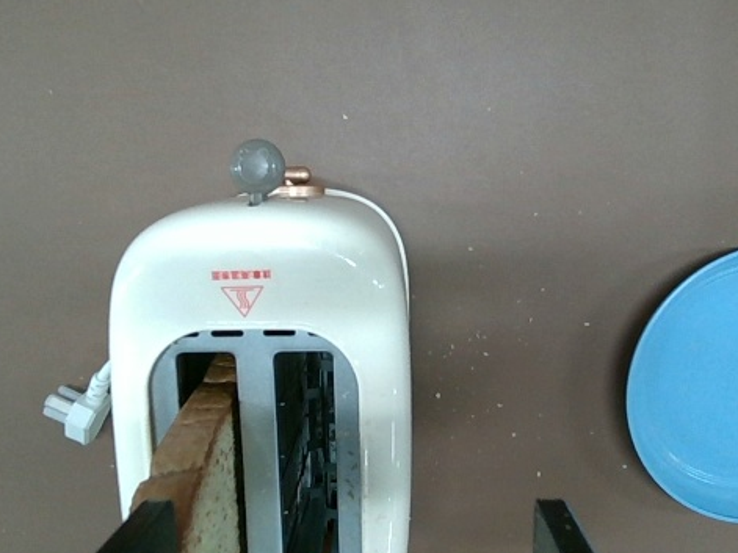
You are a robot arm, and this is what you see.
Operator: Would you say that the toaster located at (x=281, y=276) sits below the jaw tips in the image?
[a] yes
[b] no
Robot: [b] no
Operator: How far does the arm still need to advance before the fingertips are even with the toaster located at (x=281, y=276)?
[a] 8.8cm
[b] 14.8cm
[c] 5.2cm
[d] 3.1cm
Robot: [a] 8.8cm
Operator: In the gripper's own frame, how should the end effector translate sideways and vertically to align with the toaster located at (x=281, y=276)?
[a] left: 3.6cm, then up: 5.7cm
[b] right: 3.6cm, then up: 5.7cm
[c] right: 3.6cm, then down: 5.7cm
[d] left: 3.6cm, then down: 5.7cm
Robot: [a] left: 3.6cm, then up: 5.7cm
